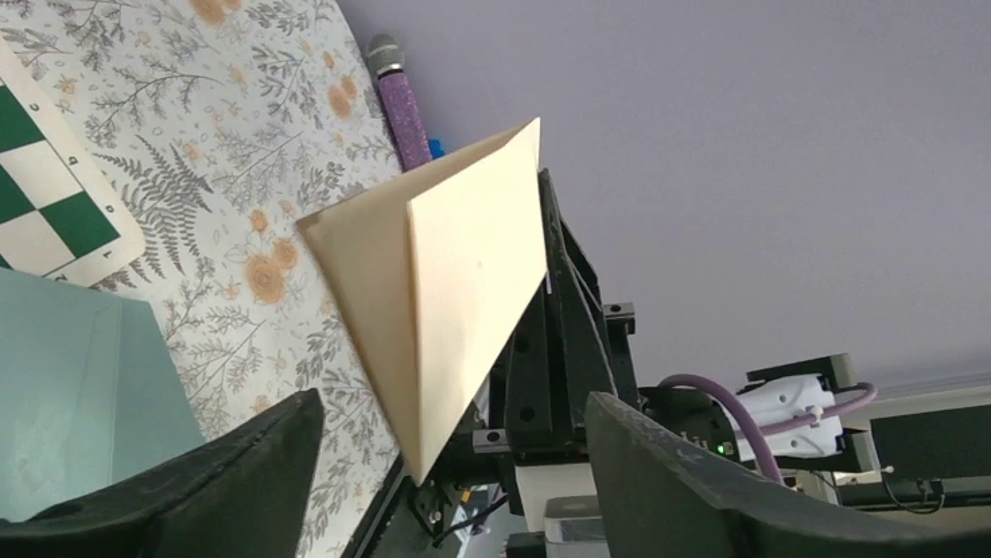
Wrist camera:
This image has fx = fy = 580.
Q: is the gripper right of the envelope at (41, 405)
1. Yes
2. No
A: 1. Yes
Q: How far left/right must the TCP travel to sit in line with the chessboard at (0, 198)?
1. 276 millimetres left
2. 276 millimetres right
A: 1. 276 millimetres left
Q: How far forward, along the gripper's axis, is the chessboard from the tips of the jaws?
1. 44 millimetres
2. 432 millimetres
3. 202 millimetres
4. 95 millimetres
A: 3. 202 millimetres
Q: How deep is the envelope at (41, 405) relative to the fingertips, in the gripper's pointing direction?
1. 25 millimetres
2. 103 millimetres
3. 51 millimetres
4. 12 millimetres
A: 2. 103 millimetres
